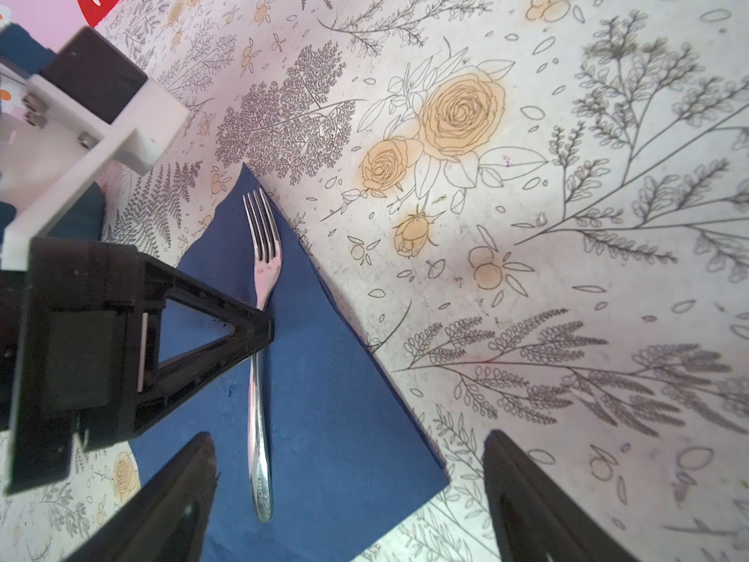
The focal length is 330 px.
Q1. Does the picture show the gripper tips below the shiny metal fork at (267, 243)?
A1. yes

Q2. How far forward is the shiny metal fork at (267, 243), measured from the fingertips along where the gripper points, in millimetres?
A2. 125 millimetres

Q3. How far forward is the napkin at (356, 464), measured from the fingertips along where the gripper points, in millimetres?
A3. 33 millimetres

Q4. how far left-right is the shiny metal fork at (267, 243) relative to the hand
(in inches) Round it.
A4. 2 inches left

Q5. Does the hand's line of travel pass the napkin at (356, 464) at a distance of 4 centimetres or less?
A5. no

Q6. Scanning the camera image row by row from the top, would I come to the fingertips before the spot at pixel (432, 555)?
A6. yes

